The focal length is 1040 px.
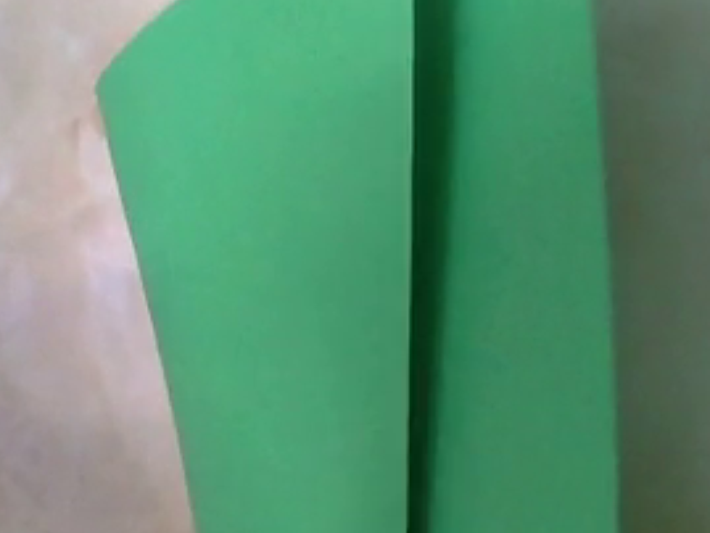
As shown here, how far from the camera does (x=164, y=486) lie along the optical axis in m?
0.151

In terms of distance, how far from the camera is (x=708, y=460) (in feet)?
0.295

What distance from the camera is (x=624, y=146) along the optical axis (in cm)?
9.6

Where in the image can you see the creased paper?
[410,439]

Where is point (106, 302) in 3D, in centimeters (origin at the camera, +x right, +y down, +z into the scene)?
(-3.8, 0.6, 15.9)

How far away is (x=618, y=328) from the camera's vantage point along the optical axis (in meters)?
0.096

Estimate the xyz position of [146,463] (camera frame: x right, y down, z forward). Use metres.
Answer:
(-0.031, 0.030, 0.154)

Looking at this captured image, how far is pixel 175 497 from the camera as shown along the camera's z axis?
0.490 ft

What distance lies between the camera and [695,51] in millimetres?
91

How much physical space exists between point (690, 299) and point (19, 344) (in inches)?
4.94

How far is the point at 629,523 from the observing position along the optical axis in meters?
0.096

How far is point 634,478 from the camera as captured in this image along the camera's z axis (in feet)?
0.312

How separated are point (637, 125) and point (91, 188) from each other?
9.2 cm
